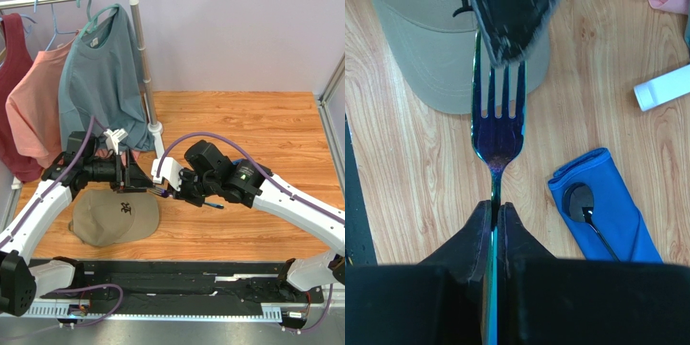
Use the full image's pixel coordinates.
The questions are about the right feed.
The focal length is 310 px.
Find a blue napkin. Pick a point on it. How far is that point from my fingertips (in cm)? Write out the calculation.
Where the fingertips would meet: pixel (492, 207), depth ~ 14.9 cm
Blue napkin: pixel (604, 209), depth ~ 35.9 cm
Forward = object depth - fingertip depth = 35.9 - 14.9 = 21.0 cm
Right of the fingertips ~ 13.0 cm
Down from the fingertips ~ 2.7 cm
Straight-line distance = sqrt(forward**2 + right**2 + down**2) = sqrt(21.0**2 + 13.0**2 + 2.7**2) = 24.8 cm
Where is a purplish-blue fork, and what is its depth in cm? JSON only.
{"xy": [498, 122], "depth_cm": 12.3}
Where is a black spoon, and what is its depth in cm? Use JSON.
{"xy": [583, 204], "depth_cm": 34.8}
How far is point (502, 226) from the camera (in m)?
0.107
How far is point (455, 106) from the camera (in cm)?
31.3
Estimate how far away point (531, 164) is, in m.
0.355
